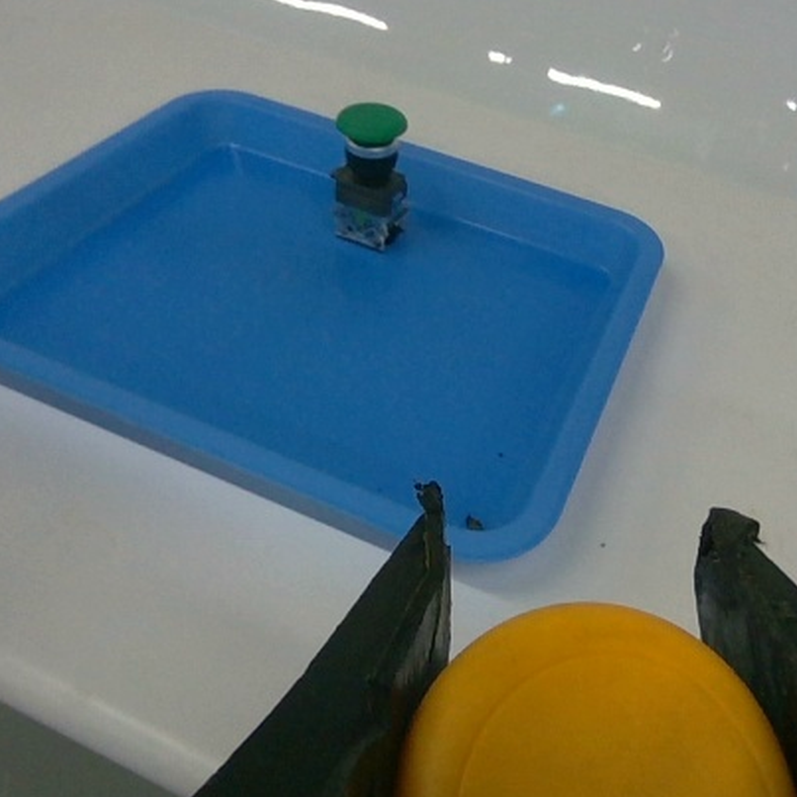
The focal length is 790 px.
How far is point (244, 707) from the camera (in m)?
0.275
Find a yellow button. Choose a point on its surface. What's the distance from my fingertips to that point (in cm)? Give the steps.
Where the fingertips would meet: pixel (570, 540), depth ≈ 10.1 cm
Yellow button: pixel (596, 718), depth ≈ 6.9 cm
Ahead = object depth − fingertip depth = 6.9 − 10.1 = -3.2 cm
Right of the fingertips ≈ -0.1 cm
Down from the fingertips ≈ 0.8 cm
Straight-line distance = √(ahead² + right² + down²) = √((-3.2)² + (-0.1)² + 0.8²) = 3.3 cm
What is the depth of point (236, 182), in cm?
49.7
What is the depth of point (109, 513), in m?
0.321
